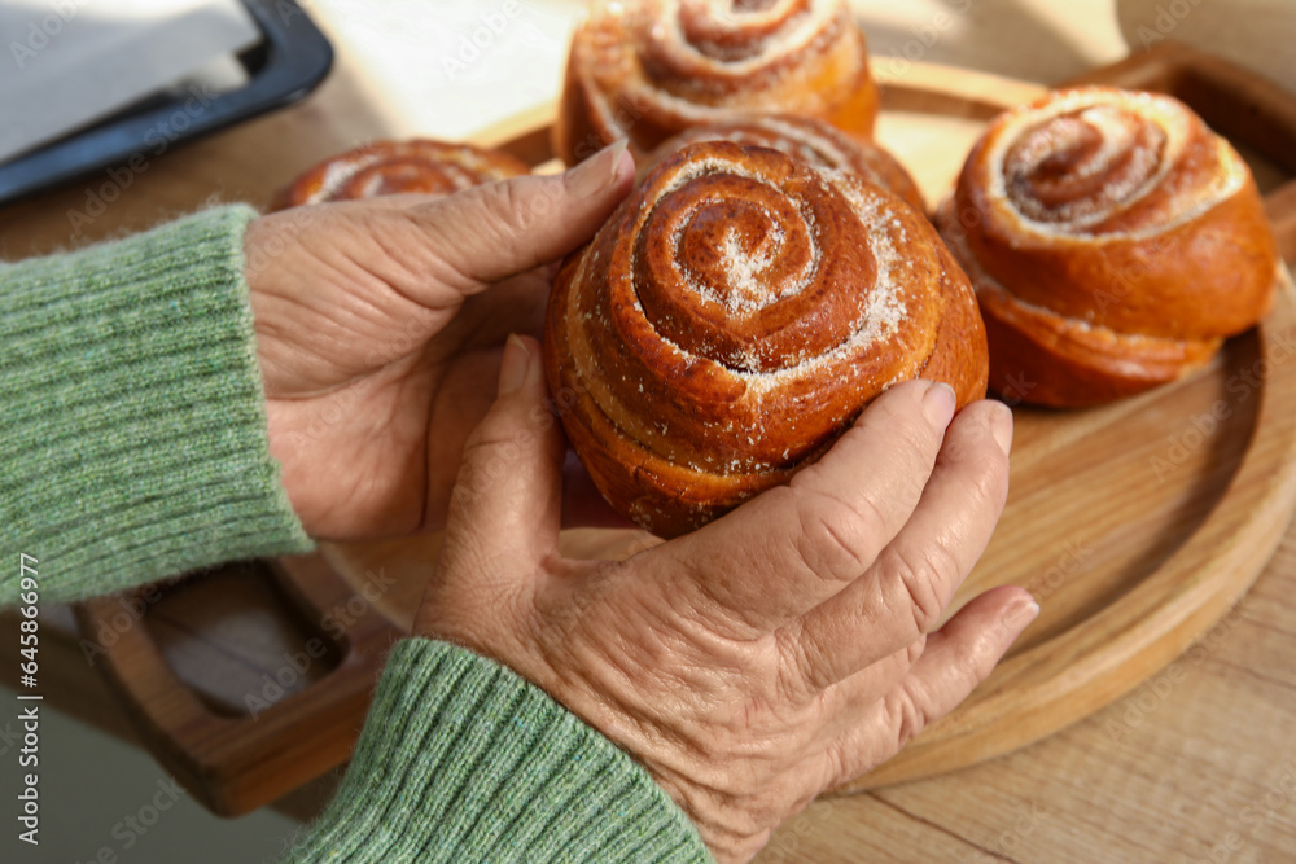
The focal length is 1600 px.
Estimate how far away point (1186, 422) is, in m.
0.484
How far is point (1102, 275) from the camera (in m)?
0.458
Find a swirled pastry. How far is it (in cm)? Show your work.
Position in the image: (747, 328)
Opposite edges: (564, 409), (937, 238)
Apparent size = √((937 - 564)² + (409 - 238)²) = 410 px
Real size ≈ 9.0 cm
Depth = focal length × real size / apparent size = 1600 × 9.0 / 410 = 35.1 cm
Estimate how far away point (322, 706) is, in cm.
42.0
